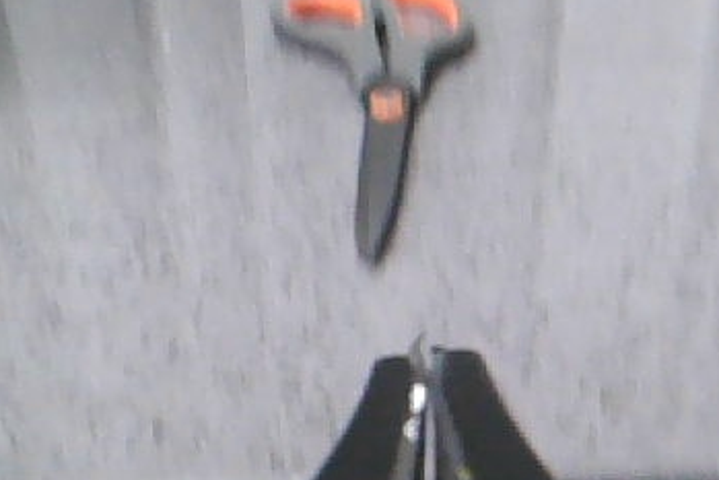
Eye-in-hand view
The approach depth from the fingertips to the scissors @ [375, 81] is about 22.7 centimetres.
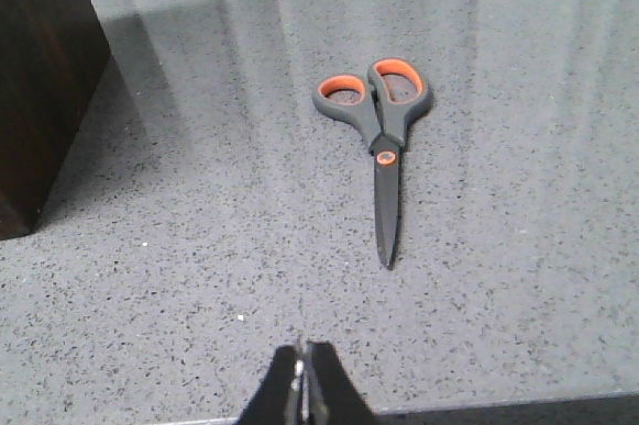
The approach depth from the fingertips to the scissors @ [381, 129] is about 24.6 centimetres.
